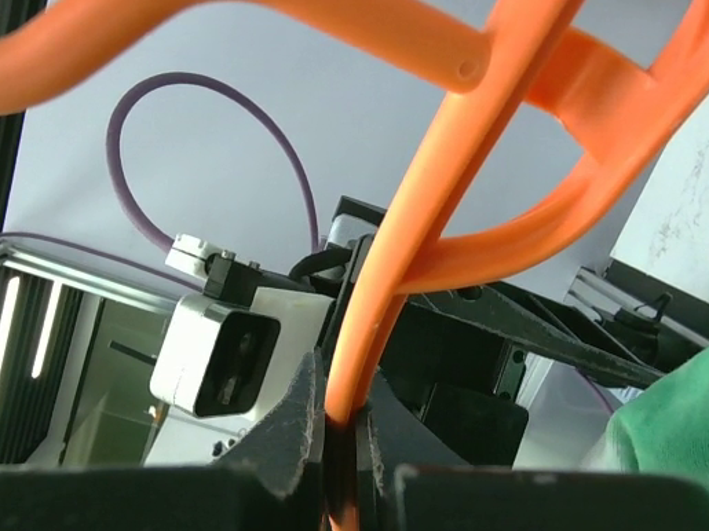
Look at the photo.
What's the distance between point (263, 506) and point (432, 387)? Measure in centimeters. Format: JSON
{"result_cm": 19.6}
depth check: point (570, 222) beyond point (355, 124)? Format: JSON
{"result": false}
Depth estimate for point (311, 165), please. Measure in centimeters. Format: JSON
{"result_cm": 85.0}
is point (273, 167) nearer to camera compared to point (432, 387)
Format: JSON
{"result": false}
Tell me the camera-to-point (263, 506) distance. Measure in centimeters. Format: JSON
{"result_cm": 4.2}
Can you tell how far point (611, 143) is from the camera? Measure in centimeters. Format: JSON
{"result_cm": 7.7}
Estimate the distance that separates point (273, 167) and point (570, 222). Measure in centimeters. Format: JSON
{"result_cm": 79.3}
